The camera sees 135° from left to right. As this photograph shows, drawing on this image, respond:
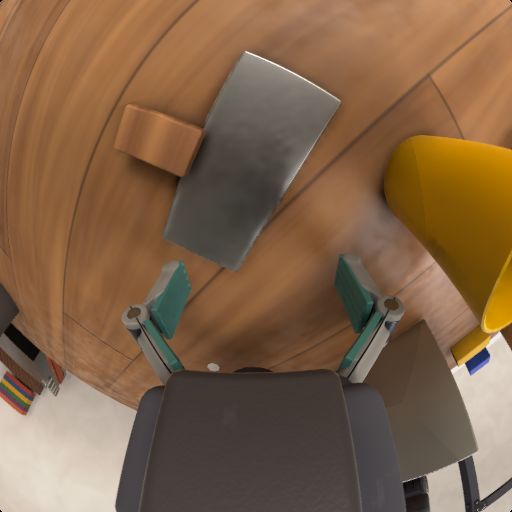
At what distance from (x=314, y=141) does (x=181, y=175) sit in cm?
7.3

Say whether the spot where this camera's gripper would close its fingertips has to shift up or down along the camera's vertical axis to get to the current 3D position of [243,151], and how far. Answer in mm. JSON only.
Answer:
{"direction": "up", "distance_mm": 67}

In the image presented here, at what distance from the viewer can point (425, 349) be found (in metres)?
0.160

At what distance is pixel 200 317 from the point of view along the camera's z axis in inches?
7.52

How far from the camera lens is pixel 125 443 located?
4.464 feet

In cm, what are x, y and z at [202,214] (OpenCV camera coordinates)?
(-3.3, -2.6, 13.0)

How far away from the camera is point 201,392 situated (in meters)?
0.030

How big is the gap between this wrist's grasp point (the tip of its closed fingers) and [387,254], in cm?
9.7

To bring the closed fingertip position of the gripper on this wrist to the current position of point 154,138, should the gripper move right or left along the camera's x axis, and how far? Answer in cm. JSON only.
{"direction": "left", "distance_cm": 5.7}

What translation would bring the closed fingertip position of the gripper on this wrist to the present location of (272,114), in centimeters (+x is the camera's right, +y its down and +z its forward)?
(0.5, -8.4, -4.0)

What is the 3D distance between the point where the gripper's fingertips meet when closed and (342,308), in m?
0.090

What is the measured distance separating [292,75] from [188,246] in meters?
0.123

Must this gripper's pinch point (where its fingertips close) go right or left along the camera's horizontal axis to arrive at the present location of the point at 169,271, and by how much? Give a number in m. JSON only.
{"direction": "left", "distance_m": 0.054}

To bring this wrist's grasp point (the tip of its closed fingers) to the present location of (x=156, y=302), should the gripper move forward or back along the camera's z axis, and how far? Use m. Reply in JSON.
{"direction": "back", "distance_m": 0.037}

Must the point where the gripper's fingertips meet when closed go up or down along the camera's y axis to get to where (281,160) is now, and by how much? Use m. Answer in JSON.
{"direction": "up", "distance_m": 0.062}

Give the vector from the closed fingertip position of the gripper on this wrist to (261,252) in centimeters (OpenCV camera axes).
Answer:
(0.0, -1.3, 1.3)

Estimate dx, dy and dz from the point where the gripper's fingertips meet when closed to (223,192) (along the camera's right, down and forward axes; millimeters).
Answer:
(-22, -47, -14)

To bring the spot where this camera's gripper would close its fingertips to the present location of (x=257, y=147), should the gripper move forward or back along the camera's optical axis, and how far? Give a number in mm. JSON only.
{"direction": "back", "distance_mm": 29}

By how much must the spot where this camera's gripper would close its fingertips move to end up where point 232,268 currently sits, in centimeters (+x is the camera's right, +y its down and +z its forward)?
(-2.0, -0.2, 1.5)

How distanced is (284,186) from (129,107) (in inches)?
3.91
